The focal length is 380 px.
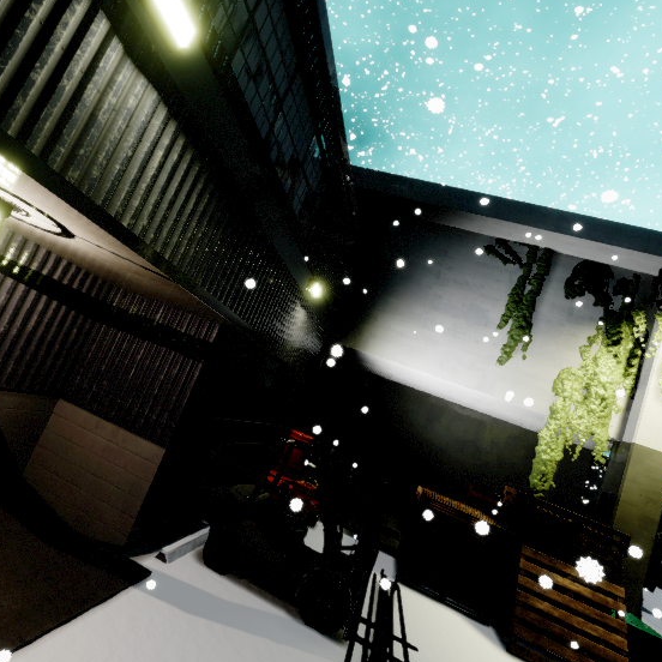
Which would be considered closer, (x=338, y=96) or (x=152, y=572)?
(x=152, y=572)

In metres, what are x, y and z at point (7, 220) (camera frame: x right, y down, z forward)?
(-3.25, -1.11, 3.78)

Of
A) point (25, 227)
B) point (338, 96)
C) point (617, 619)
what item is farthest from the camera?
point (617, 619)

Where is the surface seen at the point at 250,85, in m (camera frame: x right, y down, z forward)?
(-0.99, -2.95, 4.77)

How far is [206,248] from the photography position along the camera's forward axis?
468 centimetres

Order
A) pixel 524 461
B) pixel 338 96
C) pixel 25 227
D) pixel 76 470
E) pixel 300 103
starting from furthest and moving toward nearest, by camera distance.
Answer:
pixel 524 461
pixel 338 96
pixel 300 103
pixel 76 470
pixel 25 227

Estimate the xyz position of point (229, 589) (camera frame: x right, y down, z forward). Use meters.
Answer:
(-1.45, 3.70, 5.24)

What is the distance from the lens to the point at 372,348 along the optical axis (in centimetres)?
1245

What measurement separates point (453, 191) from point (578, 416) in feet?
24.8

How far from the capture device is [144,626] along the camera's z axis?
3.87 meters

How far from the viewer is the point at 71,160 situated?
280cm

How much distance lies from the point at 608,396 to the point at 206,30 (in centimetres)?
1231

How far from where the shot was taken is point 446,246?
42.7 feet

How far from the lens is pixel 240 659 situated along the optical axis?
398 cm

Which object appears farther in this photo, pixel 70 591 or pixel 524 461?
pixel 524 461

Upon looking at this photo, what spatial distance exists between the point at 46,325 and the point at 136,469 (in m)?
2.33

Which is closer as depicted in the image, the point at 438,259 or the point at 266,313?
the point at 266,313

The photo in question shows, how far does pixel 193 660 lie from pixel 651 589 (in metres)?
22.8

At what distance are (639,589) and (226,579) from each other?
401 inches

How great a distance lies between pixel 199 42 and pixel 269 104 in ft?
5.72

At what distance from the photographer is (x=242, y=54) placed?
448cm

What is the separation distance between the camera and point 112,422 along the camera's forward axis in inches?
210

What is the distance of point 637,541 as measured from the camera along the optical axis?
9.62 metres
